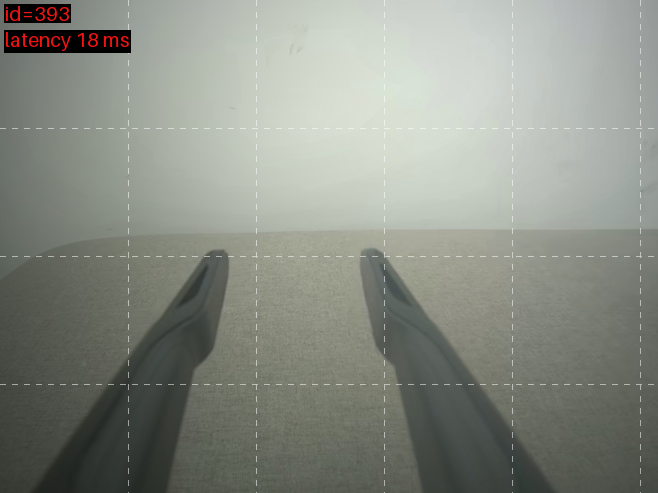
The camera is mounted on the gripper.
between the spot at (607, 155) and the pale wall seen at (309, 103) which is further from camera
spot at (607, 155)

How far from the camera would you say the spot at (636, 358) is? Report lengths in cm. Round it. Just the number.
29

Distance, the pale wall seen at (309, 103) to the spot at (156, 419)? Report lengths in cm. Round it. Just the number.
58

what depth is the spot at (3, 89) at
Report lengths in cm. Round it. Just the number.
51

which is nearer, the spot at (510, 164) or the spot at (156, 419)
spot at (156, 419)

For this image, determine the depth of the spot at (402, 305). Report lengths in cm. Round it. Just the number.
8

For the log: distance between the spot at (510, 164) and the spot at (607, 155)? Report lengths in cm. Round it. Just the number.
20

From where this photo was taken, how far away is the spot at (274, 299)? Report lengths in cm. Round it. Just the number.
34

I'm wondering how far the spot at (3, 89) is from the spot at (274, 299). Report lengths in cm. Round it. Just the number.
61

